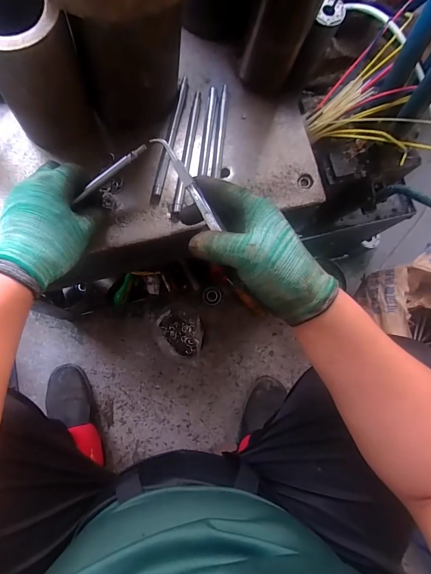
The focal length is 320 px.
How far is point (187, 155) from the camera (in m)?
0.389
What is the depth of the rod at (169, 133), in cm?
39.3
